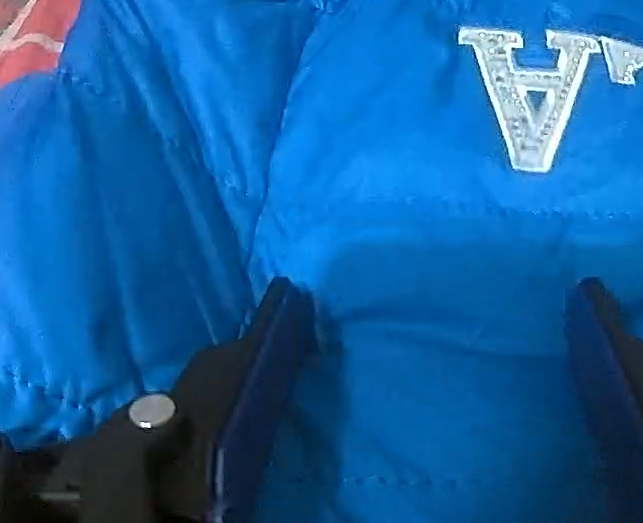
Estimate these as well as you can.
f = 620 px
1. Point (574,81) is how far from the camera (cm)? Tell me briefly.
Point (574,81) is at a depth of 14.1 cm.
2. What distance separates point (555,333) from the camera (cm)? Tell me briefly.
The camera is separated from point (555,333) by 11.1 cm.
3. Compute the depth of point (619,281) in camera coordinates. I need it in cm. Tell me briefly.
The picture puts point (619,281) at a depth of 11.6 cm.
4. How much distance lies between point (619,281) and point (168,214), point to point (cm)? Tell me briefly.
The distance of point (619,281) from point (168,214) is about 9.5 cm.
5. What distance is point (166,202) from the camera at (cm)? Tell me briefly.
Point (166,202) has a depth from the camera of 12.9 cm.
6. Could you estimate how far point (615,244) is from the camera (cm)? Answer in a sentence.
The distance from the camera to point (615,244) comes out to 11.9 cm.
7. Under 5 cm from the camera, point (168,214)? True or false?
False
